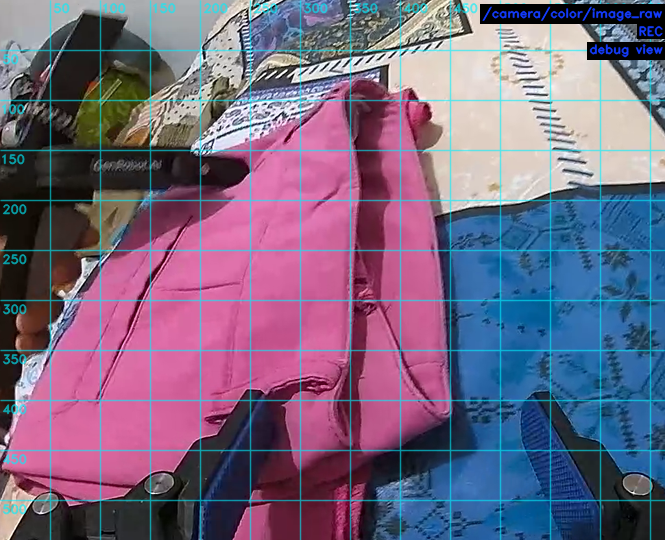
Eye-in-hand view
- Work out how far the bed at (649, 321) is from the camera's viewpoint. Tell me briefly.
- Its depth is about 12 cm.
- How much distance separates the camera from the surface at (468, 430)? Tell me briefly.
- Approximately 12 cm.
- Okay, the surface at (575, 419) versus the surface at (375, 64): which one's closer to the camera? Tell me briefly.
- The nearer one is the surface at (575, 419).
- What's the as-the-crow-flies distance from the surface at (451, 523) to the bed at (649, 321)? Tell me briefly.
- Close to 10 cm.
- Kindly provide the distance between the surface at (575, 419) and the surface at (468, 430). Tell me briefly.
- I'd say 4 cm.
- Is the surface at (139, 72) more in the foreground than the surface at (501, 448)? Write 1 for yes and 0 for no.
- 0
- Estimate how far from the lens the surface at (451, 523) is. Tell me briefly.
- Roughly 10 cm.
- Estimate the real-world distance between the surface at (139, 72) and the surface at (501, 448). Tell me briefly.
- My estimate is 192 cm.
